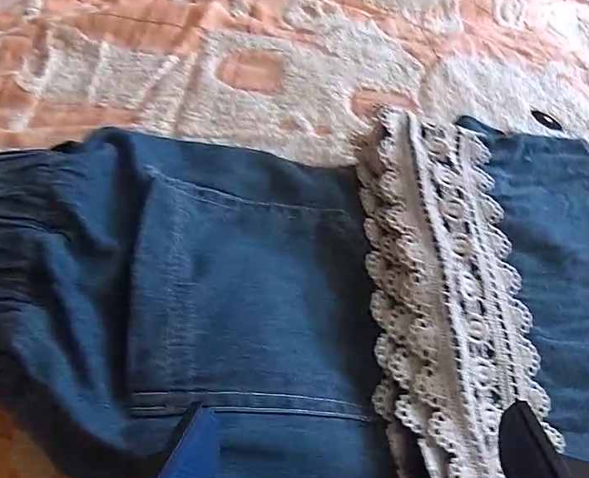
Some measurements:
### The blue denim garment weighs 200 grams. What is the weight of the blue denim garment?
It weighs 200 grams.

### Estimate the distance from the camera to point x=338, y=417. Use millimeters. Format: JSON
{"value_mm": 170}

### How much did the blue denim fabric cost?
I can't tell its price from the photo.

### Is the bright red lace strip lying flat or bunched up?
The lace is cream, not red.

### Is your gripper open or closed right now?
My gripper is open.

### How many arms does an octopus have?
Eight arms

